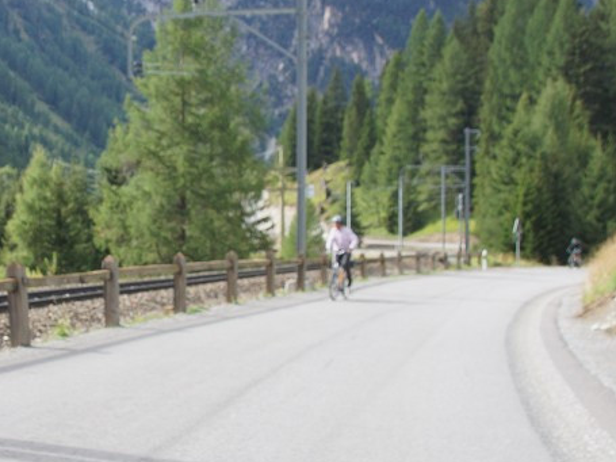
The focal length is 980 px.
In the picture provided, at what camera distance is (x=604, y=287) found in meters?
20.5

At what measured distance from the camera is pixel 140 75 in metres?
38.2

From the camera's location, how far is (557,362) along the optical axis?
40.8 ft

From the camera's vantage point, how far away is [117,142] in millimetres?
45924

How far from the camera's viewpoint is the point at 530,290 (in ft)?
112

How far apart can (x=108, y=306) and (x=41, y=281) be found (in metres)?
2.88

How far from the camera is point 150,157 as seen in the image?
44.4 m

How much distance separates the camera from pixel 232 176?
4598 cm

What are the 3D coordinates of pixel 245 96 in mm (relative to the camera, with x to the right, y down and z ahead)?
(-3034, -6416, 46766)

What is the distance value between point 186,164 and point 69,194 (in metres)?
27.3

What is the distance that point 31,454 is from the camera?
6035 mm

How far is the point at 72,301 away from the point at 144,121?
23.5 metres

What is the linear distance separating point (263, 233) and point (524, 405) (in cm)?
4132

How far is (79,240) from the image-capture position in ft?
223

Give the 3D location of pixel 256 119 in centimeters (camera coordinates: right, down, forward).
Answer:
(-254, -536, 4724)

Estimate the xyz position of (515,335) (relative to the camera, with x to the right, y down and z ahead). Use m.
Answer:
(3.20, 1.65, 16.26)
